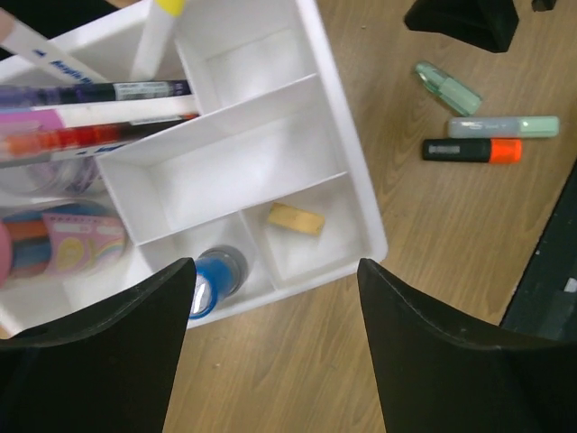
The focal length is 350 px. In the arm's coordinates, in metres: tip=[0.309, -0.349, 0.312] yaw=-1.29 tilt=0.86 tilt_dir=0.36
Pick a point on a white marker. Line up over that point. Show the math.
White marker: pixel (19, 40)
Where the gripper would land: (294, 247)
Gap right in the picture ≈ -0.111 m
Gap up in the picture ≈ 0.096 m
Picture right, in the arm's axes = (cos(yaw), sin(yaw)) = (cos(-1.29), sin(-1.29)) = (0.277, -0.961)
Picture up, in the arm's axes = (-sin(yaw), cos(yaw)) = (0.961, 0.277)
Move = gap right * picture right + gap up * picture up = -0.111 * (0.277, -0.961) + 0.096 * (0.961, 0.277) = (0.062, 0.133) m
New position = tip + move = (0.309, -0.349) + (0.062, 0.133) = (0.371, -0.216) m
Distance to move = sqrt(0.062^2 + 0.133^2) = 0.147 m
Lined up to begin with (within 0.02 m)? 0.147 >= 0.02, so no
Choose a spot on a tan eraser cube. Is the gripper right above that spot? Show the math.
Tan eraser cube: pixel (283, 216)
Where the gripper would land: (294, 247)
Gap right in the picture ≈ -0.005 m
Gap up in the picture ≈ 0.020 m
Picture right, in the arm's axes = (cos(yaw), sin(yaw)) = (cos(-1.29), sin(-1.29)) = (0.277, -0.961)
Picture up, in the arm's axes = (-sin(yaw), cos(yaw)) = (0.961, 0.277)
Move = gap right * picture right + gap up * picture up = -0.005 * (0.277, -0.961) + 0.020 * (0.961, 0.277) = (0.018, 0.010) m
New position = tip + move = (0.309, -0.349) + (0.018, 0.010) = (0.327, -0.339) m
Distance to move = sqrt(0.018^2 + 0.010^2) = 0.021 m
Lined up (within 0.02 m)? 0.021 >= 0.02, so no
